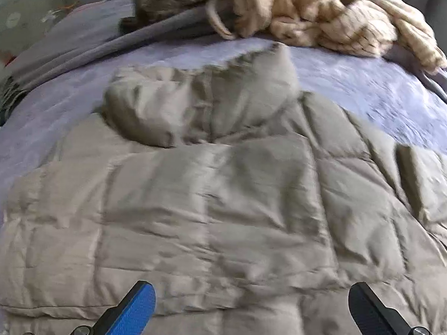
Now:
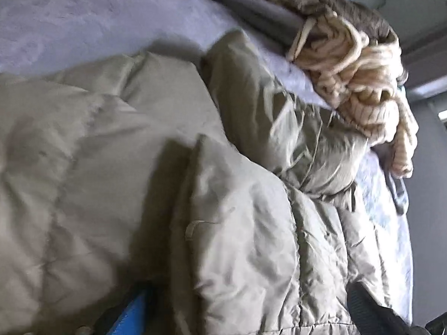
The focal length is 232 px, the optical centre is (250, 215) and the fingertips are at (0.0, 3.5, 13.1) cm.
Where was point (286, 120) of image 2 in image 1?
[154, 96]
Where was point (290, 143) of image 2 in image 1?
[168, 109]
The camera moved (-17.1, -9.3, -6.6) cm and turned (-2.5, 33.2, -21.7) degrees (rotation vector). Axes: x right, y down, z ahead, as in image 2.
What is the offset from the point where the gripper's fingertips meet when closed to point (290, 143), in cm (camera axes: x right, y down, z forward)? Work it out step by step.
Match in image 1: (168, 109)
Lens distortion: significant, but it mostly cancels in the depth
Without the rotation = (168, 109) rotated by (2.5, -33.2, 21.7) degrees = (33, -22)
Disparity in x = 33 − 290 = -257 px
Pixels from centre = 33 − 250 = -217 px
Depth = (focal length × move right − pixels from centre × move ahead) / disparity = (232 × (-17.1) − (-217) × (-6.6)) / (-257) = (-3967.2 − 1432.2) / (-257) = -5399.4 / (-257) = 21.0 cm
Right of the camera ≈ 3.7 cm
Down from the camera ≈ -6.8 cm
Offset = (right, down, depth) − fingertips = (3.7, -6.8, 21.0) − (0.0, 3.5, 13.1) = (3.7, -10.3, 7.9) cm
Between the fingers? no
